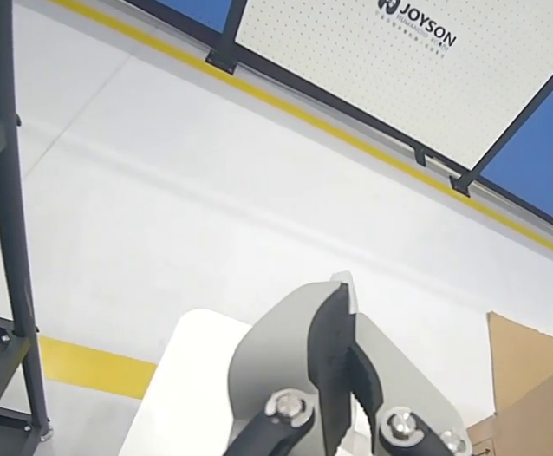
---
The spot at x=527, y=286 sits 1.98 metres from the camera.
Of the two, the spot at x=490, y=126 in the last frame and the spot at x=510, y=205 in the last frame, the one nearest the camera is the spot at x=490, y=126 in the last frame.
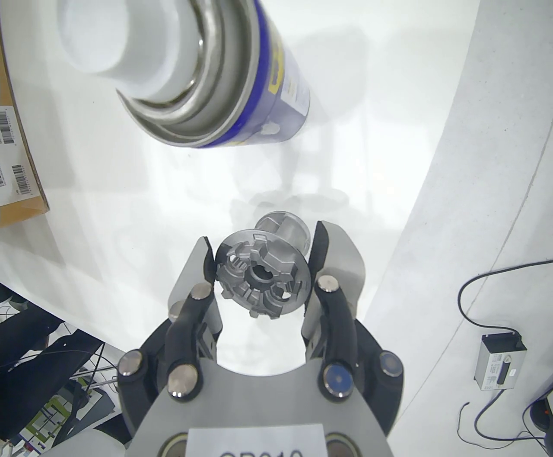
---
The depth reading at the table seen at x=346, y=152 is 0.13 metres.
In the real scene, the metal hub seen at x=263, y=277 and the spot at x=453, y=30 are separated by 0.16 metres, point to point.
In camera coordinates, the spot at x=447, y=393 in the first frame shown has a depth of 1.29 metres.
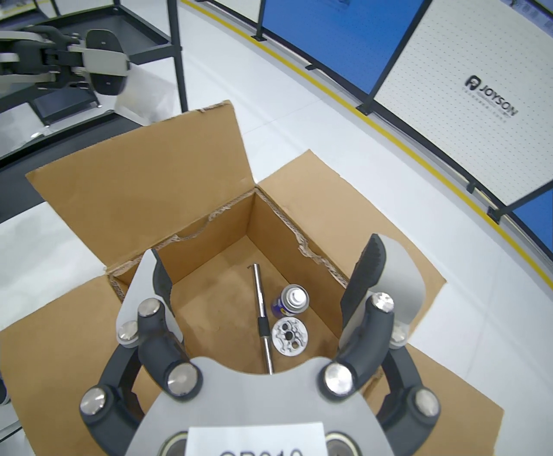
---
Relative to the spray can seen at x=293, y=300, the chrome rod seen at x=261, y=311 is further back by 0.07 metres.
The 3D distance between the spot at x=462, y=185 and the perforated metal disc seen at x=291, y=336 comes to 2.22 metres.
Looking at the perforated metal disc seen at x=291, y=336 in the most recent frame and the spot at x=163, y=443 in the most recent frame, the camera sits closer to the spot at x=163, y=443 in the most recent frame.
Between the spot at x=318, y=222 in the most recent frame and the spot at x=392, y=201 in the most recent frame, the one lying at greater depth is the spot at x=392, y=201 in the most recent frame.
